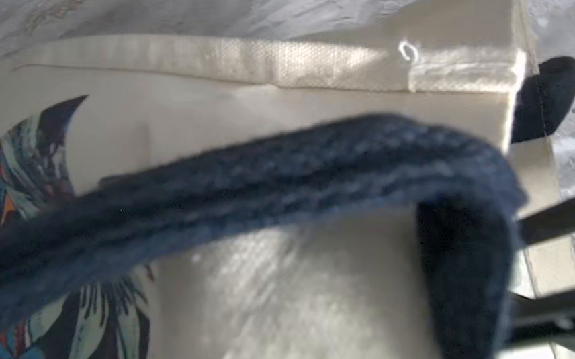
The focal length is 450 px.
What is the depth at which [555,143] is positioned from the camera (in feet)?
1.34

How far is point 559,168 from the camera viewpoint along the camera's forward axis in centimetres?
40.6

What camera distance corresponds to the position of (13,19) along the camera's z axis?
1.115ft

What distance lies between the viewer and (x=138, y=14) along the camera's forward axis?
0.36 meters

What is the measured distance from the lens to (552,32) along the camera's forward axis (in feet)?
1.43
